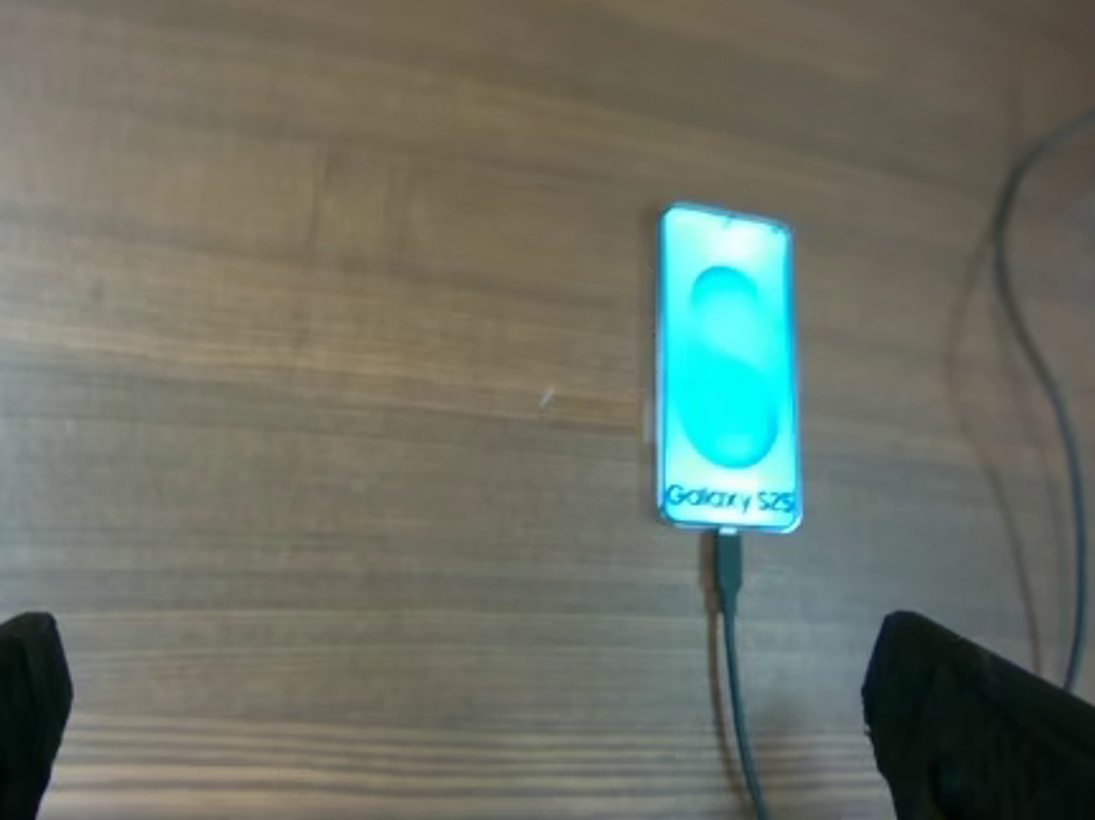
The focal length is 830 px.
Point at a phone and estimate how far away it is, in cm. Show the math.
Location: (722, 341)
Edge pixels: (729, 211), (729, 526)
Size in the image = 526 − 211 = 315 px
True size ≈ 14.7 cm
Distance from the camera = focal length × true size ÷ size in the image = 830 × 14.7 ÷ 315 = 38.7 cm
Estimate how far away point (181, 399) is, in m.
0.306
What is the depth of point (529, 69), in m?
0.384
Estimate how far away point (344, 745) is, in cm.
29.9
